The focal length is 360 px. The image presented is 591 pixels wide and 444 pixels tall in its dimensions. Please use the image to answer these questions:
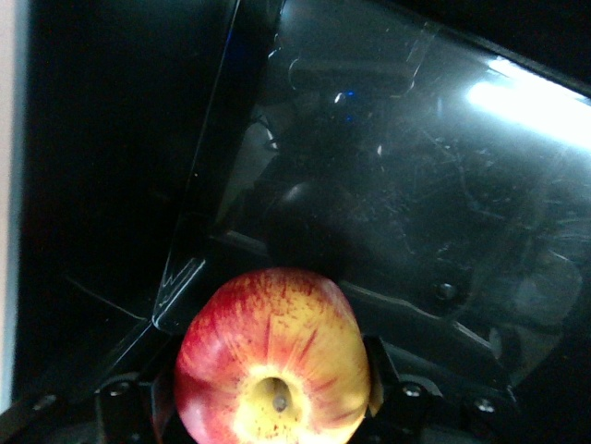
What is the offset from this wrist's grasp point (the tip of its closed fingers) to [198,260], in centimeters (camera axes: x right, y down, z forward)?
(-4.8, -4.2, 4.3)

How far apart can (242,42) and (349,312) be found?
126mm

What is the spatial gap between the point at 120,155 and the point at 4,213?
4.1 centimetres

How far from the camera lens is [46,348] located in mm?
134

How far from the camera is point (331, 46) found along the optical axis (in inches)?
6.12

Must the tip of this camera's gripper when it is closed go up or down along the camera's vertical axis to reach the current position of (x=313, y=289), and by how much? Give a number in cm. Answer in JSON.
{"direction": "up", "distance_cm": 3.9}

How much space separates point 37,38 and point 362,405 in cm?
13.7

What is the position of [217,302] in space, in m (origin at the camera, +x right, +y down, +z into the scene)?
(-0.029, 0.027, 0.128)

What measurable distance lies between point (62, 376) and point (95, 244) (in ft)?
0.223

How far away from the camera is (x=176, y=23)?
12.1 centimetres

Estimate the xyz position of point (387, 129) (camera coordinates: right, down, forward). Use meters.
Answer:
(0.041, -0.045, 0.165)

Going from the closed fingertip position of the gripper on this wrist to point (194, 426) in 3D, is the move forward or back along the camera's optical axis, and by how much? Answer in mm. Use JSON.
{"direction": "back", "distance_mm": 45}

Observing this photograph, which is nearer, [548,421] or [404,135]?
[404,135]

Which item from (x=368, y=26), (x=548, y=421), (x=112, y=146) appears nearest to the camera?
(x=112, y=146)

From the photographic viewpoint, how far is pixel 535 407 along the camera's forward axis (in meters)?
0.212

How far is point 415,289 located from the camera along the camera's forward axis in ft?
0.637

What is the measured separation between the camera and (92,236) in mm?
131

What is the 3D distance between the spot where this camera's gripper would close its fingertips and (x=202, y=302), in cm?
7.4

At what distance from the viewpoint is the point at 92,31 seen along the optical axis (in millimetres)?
90

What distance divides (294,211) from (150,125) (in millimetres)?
82

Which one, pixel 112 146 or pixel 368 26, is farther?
pixel 368 26

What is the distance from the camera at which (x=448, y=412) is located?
10.7 cm

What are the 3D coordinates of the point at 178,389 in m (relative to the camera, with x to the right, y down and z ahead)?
(-0.042, 0.057, 0.124)

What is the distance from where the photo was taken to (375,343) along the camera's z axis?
0.146 metres

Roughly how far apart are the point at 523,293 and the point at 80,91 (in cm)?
21.0

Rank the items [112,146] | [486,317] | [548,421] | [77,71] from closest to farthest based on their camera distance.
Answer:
[77,71] < [112,146] < [486,317] < [548,421]

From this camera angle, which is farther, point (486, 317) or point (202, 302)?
point (202, 302)
